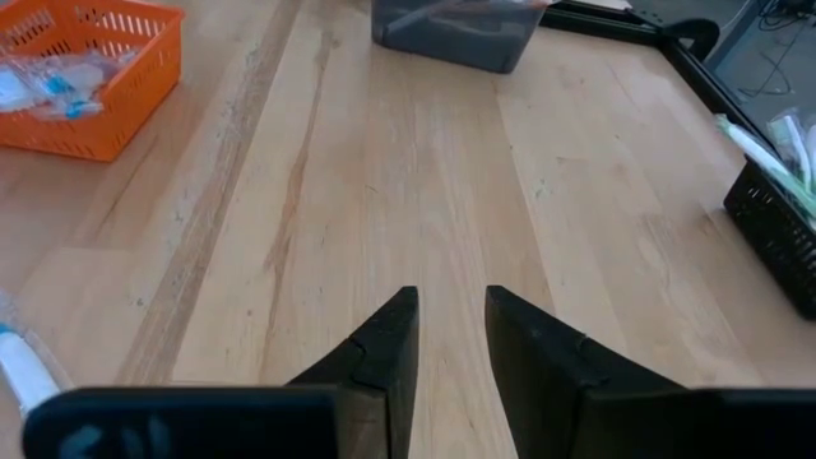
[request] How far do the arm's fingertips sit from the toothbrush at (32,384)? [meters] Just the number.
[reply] 0.219
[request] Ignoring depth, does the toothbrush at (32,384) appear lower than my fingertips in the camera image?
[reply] yes
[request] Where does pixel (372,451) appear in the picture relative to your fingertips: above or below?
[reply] below
